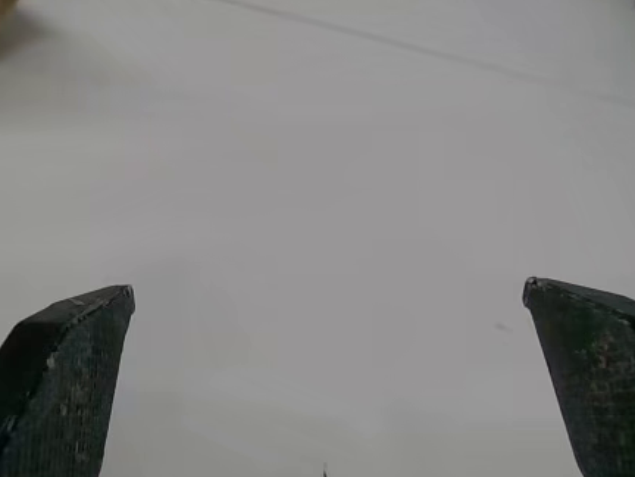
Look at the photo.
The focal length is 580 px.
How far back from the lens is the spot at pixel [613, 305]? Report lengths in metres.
About 0.086 metres.
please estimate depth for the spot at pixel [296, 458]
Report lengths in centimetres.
Estimated at 13.9 centimetres.
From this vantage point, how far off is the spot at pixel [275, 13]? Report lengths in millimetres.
It's about 328 millimetres away.
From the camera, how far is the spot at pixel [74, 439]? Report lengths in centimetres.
The depth is 7.3 centimetres.
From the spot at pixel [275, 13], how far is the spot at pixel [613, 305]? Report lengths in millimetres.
286 millimetres or so.
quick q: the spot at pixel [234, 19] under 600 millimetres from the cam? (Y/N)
Y
